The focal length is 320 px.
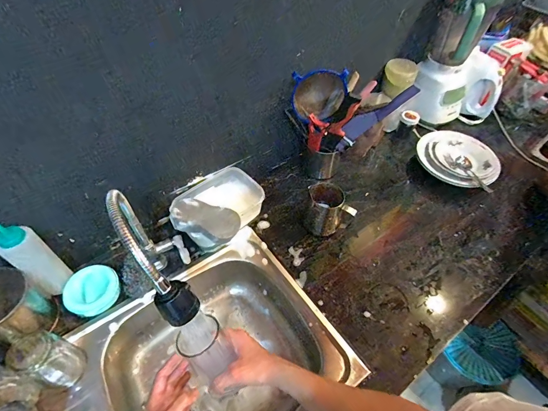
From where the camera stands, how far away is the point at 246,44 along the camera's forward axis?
0.734 metres

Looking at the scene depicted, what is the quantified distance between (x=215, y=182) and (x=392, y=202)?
0.469 metres

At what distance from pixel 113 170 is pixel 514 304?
1.406 metres

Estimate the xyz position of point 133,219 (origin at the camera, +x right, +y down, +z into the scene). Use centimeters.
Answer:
(-25.8, 2.5, 58.2)

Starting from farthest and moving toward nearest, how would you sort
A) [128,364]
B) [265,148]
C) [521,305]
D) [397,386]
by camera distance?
[521,305]
[265,148]
[128,364]
[397,386]

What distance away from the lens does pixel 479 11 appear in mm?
772

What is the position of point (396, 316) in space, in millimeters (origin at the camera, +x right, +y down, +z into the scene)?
(256, 233, 657)

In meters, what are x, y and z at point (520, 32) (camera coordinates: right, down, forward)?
(0.907, -0.637, 1.152)

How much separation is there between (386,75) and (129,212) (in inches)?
31.32

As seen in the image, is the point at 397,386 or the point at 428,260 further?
the point at 428,260

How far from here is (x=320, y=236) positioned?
2.526 ft

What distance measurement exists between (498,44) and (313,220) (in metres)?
0.866

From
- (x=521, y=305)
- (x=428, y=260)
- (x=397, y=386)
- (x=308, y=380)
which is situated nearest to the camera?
(x=308, y=380)

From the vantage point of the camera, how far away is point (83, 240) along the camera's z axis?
2.258 ft

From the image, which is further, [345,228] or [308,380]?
[345,228]

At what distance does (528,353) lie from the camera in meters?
1.201

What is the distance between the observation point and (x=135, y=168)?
720 mm

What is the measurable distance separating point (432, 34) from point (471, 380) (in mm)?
1207

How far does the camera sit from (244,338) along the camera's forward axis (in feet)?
1.718

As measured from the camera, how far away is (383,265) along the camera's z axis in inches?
29.00

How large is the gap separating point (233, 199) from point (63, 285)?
0.402 meters

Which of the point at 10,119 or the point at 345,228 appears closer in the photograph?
the point at 10,119

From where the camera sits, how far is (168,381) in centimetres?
50.1
